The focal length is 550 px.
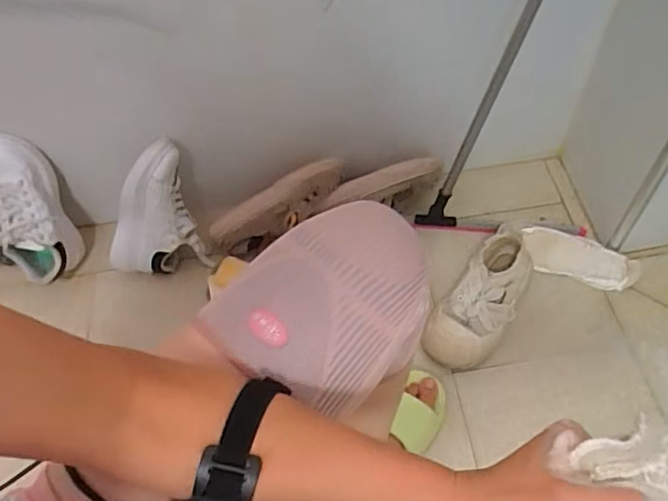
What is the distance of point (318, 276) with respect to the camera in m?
0.399

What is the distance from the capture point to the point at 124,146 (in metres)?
0.955

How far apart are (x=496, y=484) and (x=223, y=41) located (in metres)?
0.662

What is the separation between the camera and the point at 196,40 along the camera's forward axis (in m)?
0.762

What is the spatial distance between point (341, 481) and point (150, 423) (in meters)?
0.119

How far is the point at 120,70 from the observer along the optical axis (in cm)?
82.9

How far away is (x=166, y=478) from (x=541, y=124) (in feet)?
3.281

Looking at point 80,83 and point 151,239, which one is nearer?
point 80,83

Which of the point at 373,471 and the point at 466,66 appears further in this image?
the point at 466,66

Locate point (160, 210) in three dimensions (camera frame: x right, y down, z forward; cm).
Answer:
(-27.6, -6.5, 89.4)

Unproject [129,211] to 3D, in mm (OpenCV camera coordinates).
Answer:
(-337, -66, 925)

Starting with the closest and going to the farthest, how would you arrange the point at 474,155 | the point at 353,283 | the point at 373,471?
1. the point at 373,471
2. the point at 353,283
3. the point at 474,155

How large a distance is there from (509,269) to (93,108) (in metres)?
0.715

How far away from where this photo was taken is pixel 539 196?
1026 millimetres

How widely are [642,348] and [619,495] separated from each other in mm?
702

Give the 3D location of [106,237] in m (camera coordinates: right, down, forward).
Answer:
(-0.430, -0.026, 1.064)

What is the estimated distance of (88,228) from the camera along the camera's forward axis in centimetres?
104.4

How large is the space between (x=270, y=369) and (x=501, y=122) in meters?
0.881

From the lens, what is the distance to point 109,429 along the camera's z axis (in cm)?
32.8

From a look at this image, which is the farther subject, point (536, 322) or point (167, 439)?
point (536, 322)

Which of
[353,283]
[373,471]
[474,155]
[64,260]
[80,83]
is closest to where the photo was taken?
[373,471]

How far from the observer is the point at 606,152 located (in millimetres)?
1072

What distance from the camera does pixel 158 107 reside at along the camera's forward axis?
0.907m
